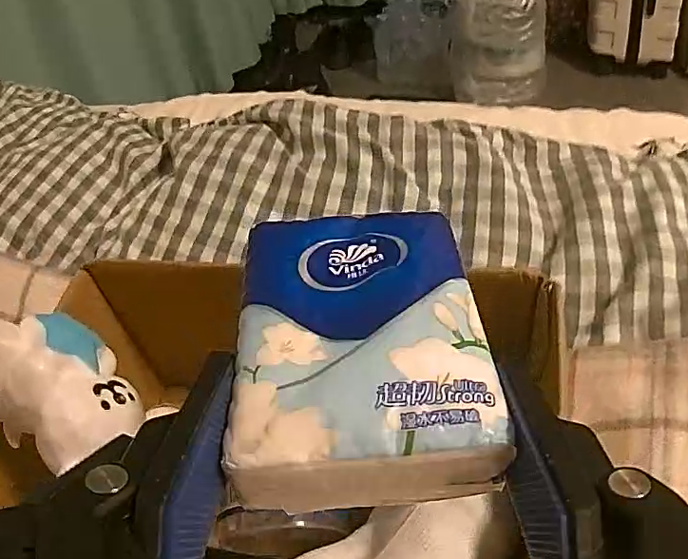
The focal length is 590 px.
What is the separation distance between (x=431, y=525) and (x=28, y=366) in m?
0.140

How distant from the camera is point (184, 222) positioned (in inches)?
15.75

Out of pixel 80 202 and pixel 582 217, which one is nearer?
pixel 582 217

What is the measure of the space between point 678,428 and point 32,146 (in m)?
0.540

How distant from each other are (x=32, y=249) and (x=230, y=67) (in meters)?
1.496

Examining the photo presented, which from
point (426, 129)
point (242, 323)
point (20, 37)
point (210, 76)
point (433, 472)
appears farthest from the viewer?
point (210, 76)

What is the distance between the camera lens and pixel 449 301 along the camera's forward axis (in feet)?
0.388

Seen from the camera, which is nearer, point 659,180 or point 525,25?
point 659,180

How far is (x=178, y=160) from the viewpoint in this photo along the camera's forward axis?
1.400 feet

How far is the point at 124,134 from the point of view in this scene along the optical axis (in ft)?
1.585

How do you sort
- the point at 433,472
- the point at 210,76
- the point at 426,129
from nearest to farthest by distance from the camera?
the point at 433,472 < the point at 426,129 < the point at 210,76

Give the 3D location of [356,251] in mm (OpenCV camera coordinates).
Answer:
(3, -6, 132)

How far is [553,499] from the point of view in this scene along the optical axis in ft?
0.252

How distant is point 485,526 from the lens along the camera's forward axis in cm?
18.7

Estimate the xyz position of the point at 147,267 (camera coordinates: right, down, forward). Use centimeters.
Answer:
(-9.0, -0.4, 25.9)

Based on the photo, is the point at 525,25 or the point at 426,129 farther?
the point at 525,25

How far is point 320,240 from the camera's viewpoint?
13.6cm

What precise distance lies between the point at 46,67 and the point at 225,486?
1152 millimetres

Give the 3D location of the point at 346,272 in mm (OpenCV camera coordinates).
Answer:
(1, -2, 127)

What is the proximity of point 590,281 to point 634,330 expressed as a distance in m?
0.044

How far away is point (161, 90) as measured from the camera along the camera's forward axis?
1418 millimetres

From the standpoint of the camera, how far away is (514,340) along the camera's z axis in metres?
0.249

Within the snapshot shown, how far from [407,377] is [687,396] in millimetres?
214
